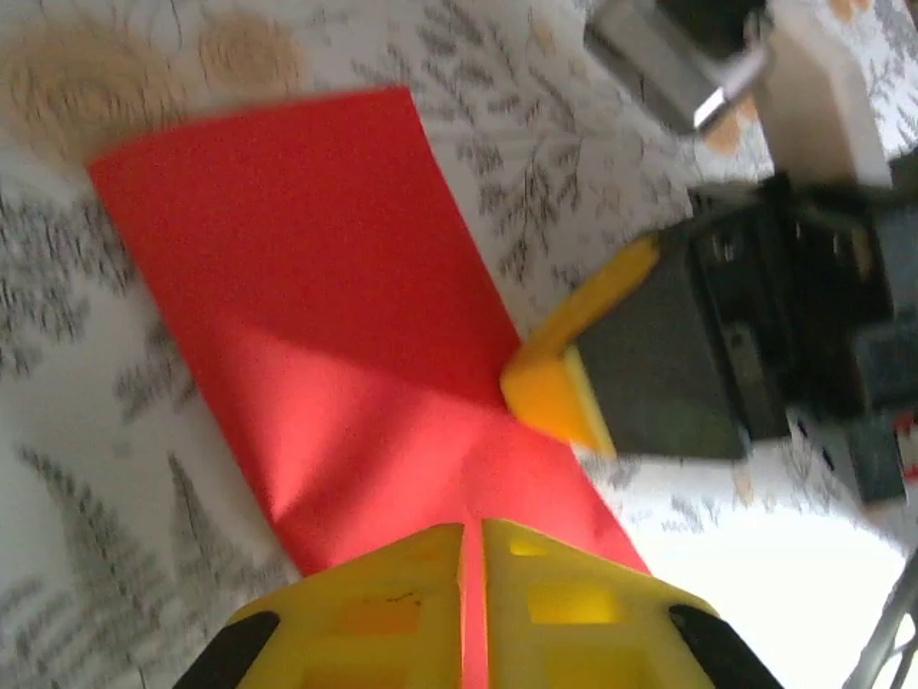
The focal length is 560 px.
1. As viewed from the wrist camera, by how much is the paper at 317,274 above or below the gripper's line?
up: 0.022 metres
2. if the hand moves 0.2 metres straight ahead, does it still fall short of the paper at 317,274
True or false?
false
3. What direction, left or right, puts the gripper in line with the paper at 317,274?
left
